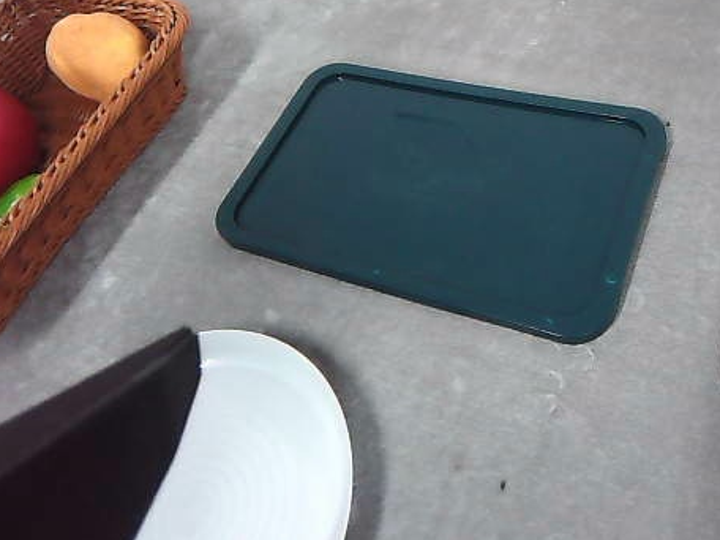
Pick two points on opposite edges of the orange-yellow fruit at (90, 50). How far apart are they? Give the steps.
True size ~ 6.2 cm
Edges: (65, 85), (116, 16)
Size in the image = sqrt((116 - 65)**2 + (85 - 16)**2) = 86 px
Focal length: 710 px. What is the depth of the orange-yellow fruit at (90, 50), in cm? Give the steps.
Distance = focal length * true size / size in the image = 710 * 6.2 / 86 = 51.2 cm
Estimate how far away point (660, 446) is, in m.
0.337
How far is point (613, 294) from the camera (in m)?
0.379
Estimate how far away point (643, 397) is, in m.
0.352
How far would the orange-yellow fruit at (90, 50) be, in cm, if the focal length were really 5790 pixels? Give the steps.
Distance = focal length * true size / size in the image = 5790 * 6.2 / 86 = 417.4 cm
